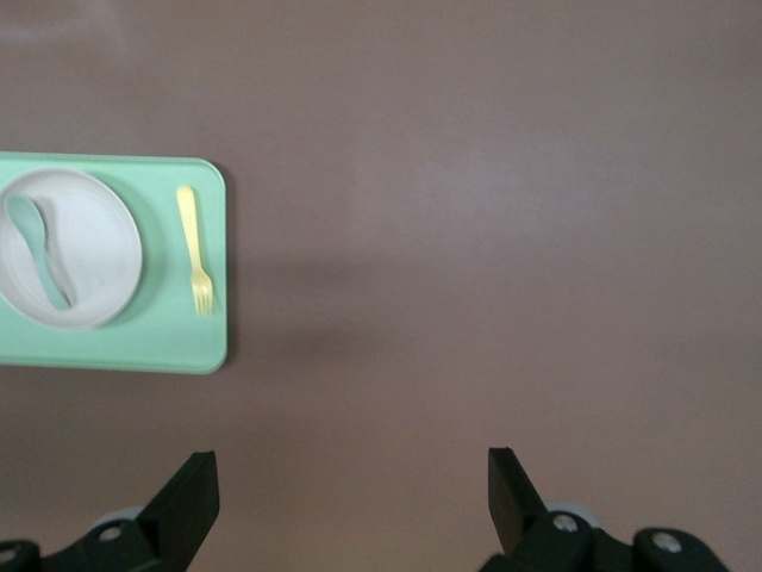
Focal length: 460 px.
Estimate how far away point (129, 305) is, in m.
0.585
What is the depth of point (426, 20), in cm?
52.2
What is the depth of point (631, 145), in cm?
53.3
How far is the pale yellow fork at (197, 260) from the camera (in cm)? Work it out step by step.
Real size ≈ 16.1 cm
Edges: (184, 185), (207, 314)
Size in the image = √((207 - 184)² + (314 - 185)²) = 131 px
Depth = focal length × real size / size in the image = 460 × 16.1 / 131 = 56.5 cm
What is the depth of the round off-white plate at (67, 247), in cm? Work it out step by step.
Real size ≈ 19.8 cm
Edges: (71, 171), (71, 329)
Size in the image = 329 - 171 = 158 px
Depth = focal length × real size / size in the image = 460 × 19.8 / 158 = 57.6 cm
